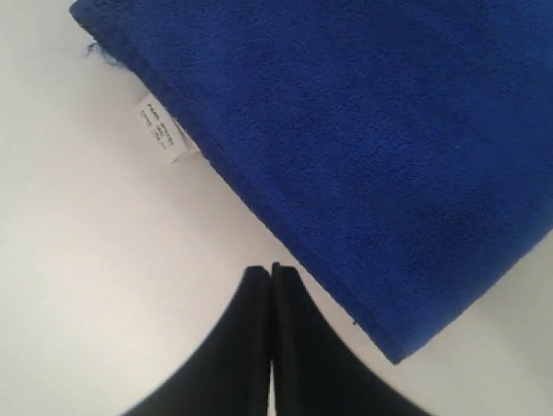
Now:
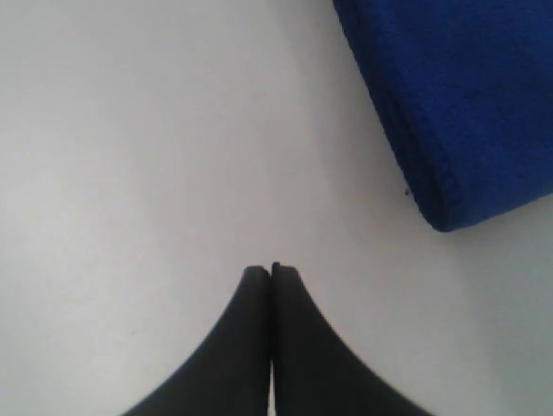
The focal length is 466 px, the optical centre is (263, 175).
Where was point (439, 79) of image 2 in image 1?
[339, 239]
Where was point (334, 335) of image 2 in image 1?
on the gripper
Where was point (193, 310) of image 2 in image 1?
out of view
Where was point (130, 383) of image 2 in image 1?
out of view
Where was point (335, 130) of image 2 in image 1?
hidden
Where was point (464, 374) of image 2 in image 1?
out of view
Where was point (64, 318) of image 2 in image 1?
out of view
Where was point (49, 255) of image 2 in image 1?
out of view
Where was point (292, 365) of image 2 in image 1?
on the gripper
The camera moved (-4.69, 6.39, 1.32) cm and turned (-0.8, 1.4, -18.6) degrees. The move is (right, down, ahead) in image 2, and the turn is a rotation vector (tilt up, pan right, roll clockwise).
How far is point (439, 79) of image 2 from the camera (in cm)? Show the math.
Same point in image 1: (339, 239)
Lens distortion: small
Without the rotation = (339, 239) rotated by (0.8, -1.4, 18.6) degrees = (304, 251)
Shift in y = 251 - 79 = 172 px
Pixels from centre = 251 - 175 = 76 px
Depth = (focal length * move down - pixels from centre * move ahead) / shift = (466 * 6.39 - 76 * 1.32) / 172 = (2977.74 - 100.32) / 172 = 2877.42 / 172 = 16.7 cm
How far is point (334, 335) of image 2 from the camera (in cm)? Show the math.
Same point in image 1: it moves with the camera, so can't triangulate
Depth by eye ~ 8.4 cm
